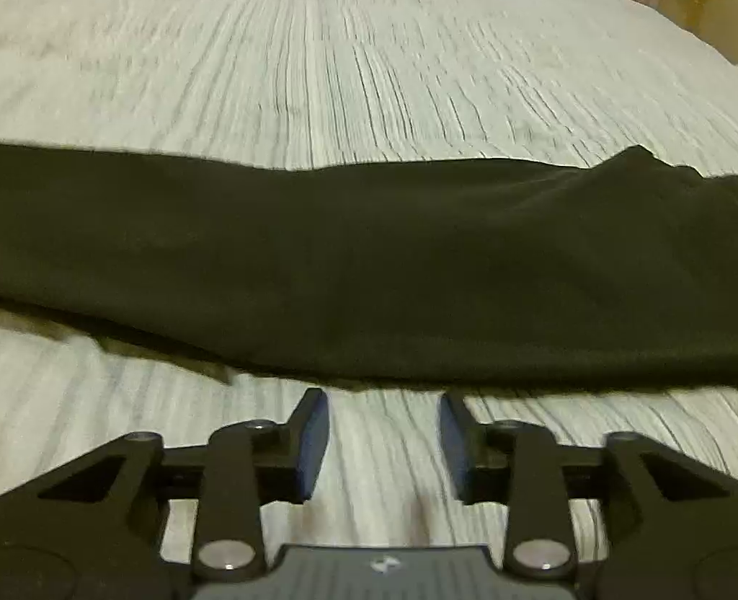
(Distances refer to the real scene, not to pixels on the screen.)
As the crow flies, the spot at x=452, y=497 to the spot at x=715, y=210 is 35 cm.
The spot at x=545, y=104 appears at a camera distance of 60 cm.
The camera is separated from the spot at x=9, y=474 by 18 cm.
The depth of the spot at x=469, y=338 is 26 cm.
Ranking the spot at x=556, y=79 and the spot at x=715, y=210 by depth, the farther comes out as the spot at x=556, y=79.
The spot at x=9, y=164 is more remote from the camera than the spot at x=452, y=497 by 13 cm.
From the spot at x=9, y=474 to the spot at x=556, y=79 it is 75 cm.
